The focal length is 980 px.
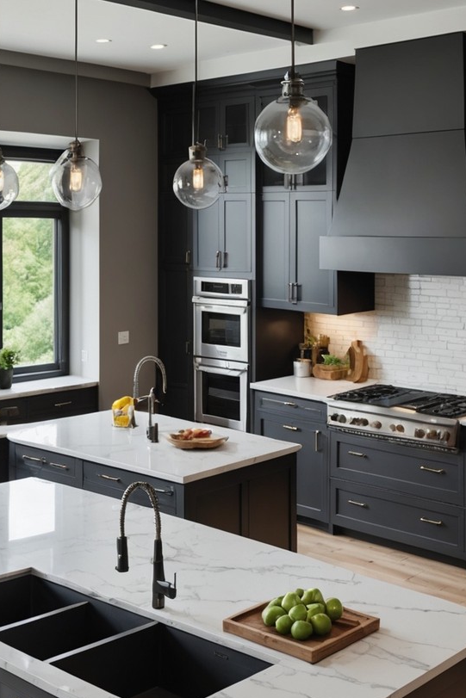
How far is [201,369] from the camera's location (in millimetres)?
7932

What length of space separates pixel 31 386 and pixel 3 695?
483 centimetres

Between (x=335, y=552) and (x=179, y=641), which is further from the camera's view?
(x=335, y=552)

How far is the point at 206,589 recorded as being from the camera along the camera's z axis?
3.32 m

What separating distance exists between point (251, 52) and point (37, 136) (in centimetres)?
169

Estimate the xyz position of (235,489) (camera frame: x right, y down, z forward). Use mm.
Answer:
(13, 736, 5115)

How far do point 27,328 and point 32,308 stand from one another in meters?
0.17

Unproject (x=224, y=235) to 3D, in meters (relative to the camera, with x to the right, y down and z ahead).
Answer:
(-0.07, -0.88, 7.77)

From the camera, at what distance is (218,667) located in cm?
297

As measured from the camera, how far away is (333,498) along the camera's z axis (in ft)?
22.6

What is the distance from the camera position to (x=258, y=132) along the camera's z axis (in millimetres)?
3195

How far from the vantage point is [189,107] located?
26.2 ft

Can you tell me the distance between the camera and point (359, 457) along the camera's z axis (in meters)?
6.68

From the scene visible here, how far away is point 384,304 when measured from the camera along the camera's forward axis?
7437 millimetres

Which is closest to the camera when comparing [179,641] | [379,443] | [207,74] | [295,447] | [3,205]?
[179,641]

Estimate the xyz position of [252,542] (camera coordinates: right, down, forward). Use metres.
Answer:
(0.08, 0.77, 3.87)

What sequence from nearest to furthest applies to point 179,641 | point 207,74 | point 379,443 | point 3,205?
point 179,641
point 3,205
point 379,443
point 207,74

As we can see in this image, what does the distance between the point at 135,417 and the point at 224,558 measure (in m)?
2.70

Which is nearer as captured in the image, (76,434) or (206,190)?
(206,190)

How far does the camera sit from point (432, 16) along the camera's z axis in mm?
6222

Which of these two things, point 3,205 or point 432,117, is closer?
point 3,205

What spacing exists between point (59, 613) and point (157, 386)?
519 cm

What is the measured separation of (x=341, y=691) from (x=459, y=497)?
12.3 ft
